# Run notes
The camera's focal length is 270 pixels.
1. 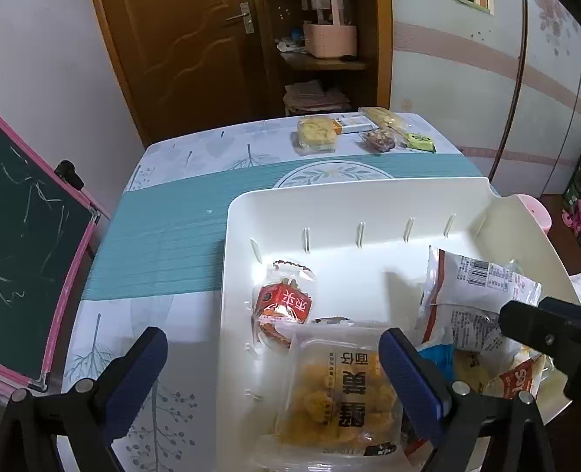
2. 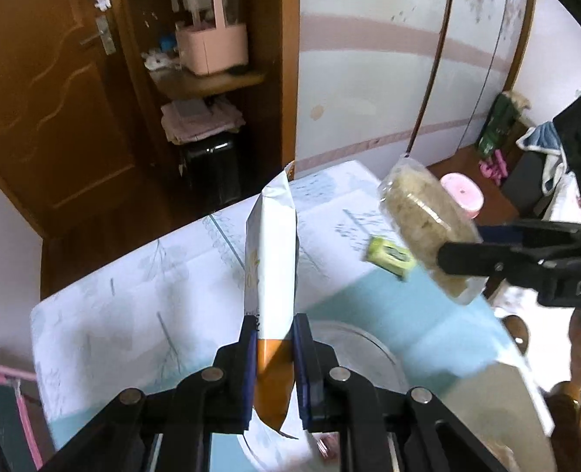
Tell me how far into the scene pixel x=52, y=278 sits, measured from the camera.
94.2 centimeters
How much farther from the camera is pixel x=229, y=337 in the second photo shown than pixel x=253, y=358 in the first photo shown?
8.6 centimeters
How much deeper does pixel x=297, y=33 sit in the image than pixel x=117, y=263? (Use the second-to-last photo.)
77.5 centimeters
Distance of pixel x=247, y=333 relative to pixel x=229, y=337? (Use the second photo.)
21.6 centimeters
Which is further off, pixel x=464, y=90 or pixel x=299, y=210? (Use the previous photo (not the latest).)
Pixel x=464, y=90
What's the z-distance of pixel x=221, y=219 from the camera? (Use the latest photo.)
39.2 centimeters
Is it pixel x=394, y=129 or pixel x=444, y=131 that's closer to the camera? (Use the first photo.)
Pixel x=394, y=129
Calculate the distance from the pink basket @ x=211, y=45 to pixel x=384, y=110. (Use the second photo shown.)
70.2 centimeters
